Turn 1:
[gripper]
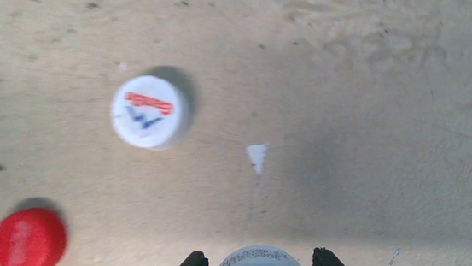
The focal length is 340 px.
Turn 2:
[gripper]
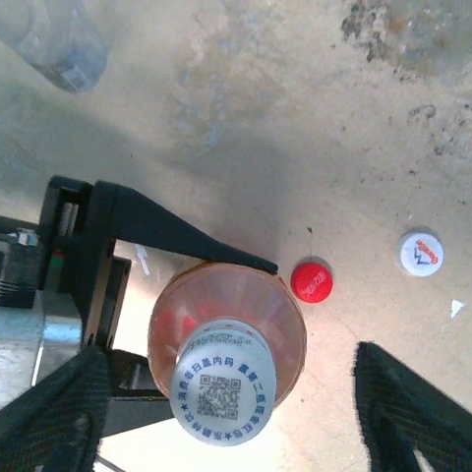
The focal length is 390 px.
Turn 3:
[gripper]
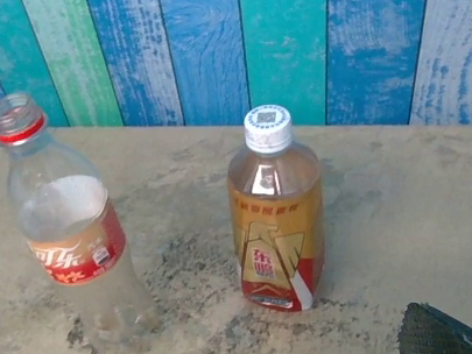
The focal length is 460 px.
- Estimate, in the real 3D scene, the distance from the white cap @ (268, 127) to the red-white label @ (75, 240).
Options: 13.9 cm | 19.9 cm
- 13.9 cm
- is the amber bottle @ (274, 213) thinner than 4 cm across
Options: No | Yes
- No
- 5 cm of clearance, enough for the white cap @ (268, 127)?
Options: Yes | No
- Yes
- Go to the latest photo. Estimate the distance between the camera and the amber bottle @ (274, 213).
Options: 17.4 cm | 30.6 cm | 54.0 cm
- 30.6 cm
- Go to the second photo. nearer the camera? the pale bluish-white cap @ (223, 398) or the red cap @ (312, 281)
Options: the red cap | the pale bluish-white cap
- the pale bluish-white cap
